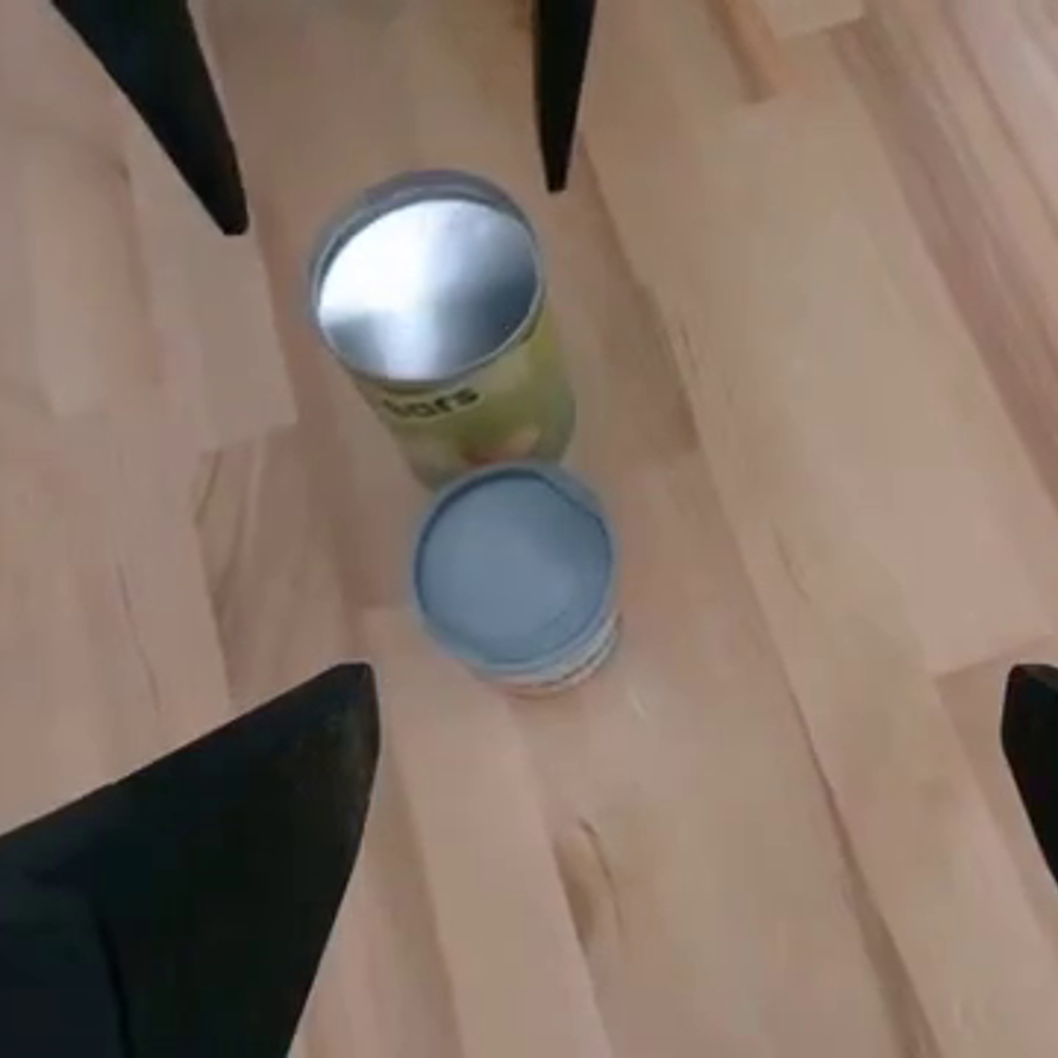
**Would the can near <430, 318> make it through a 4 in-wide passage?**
Yep

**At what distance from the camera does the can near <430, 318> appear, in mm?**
Approx. 263 mm

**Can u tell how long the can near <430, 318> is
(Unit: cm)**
Approx. 8.6 cm

